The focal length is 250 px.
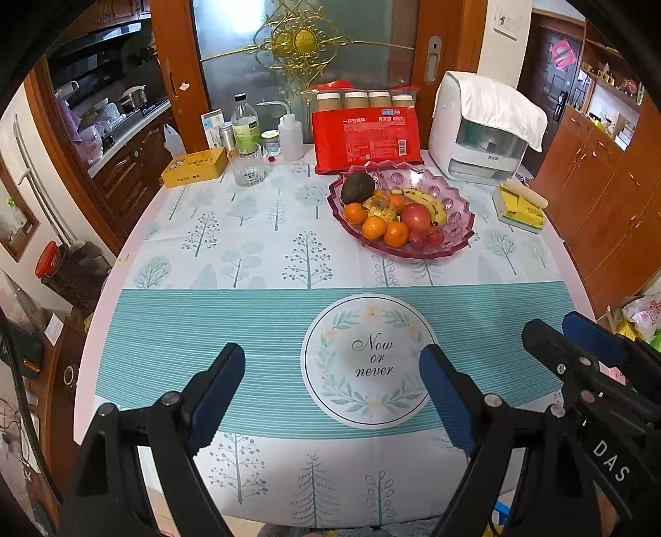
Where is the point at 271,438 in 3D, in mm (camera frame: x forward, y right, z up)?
(282, -75, -208)

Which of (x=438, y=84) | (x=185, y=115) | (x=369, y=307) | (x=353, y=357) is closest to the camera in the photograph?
(x=353, y=357)

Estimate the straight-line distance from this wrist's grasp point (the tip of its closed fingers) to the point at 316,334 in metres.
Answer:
0.24

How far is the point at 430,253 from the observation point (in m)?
0.36

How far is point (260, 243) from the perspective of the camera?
46.5cm

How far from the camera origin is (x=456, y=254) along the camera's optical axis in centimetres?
45.0

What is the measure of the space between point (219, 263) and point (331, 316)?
0.23 metres

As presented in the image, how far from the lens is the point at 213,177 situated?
600 mm

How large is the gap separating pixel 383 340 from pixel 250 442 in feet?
0.78

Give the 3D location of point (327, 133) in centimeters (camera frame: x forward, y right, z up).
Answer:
(50.8, -0.3, 33.2)

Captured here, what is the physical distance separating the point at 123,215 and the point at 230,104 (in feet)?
3.52

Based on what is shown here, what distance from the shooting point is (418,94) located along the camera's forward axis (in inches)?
21.86

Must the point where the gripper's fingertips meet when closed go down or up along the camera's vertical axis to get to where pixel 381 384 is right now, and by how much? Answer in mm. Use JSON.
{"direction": "down", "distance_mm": 109}

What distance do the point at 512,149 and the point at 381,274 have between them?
1.753ft

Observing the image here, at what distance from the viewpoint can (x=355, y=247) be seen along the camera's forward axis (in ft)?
1.50

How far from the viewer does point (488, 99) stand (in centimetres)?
38.1

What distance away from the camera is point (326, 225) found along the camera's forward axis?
489 millimetres

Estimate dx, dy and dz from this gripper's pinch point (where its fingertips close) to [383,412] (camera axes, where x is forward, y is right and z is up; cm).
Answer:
(17.2, 7.3, -14.3)

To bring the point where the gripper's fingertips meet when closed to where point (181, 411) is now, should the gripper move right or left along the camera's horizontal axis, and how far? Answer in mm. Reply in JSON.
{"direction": "left", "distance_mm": 48}

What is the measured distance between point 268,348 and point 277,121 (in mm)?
607

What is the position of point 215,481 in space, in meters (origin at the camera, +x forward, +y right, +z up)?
(0.239, -0.155, -0.274)

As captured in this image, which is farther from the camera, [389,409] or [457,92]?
[457,92]

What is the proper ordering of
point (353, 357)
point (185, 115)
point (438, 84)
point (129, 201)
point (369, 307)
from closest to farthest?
point (353, 357) → point (369, 307) → point (438, 84) → point (185, 115) → point (129, 201)

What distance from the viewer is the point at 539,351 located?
9.6 centimetres

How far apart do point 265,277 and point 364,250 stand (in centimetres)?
18.2

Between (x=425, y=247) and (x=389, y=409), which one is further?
(x=425, y=247)

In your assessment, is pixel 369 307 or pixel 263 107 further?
pixel 263 107
